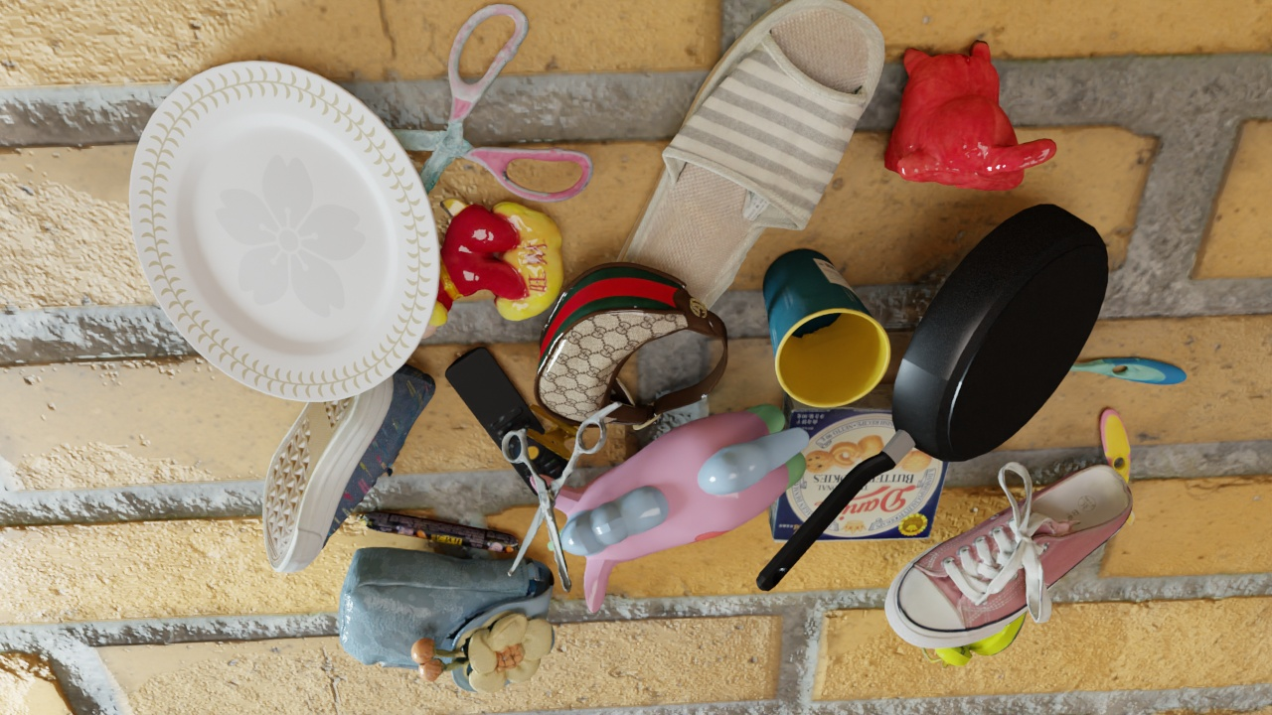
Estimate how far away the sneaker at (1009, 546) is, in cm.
78.2
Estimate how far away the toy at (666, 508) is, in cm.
72.0
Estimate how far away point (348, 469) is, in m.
0.72
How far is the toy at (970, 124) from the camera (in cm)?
59.6
